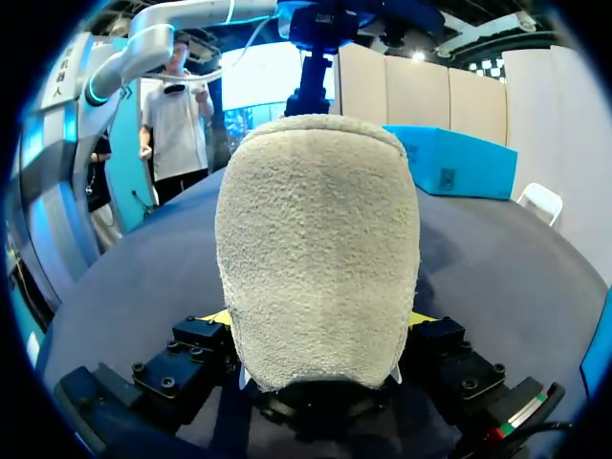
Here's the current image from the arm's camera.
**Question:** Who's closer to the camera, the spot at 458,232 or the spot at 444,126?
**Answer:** Going with the spot at 458,232.

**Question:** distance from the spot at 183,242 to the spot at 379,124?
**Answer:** That's roughly 2.22 meters.

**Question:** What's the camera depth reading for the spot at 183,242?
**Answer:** Looks like 0.24 meters.

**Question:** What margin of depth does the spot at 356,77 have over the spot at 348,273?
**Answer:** I'd say 1.47 meters.

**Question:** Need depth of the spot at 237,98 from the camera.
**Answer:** Approximately 1.43 meters.

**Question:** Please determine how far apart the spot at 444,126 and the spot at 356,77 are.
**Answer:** That's roughly 1.18 meters.

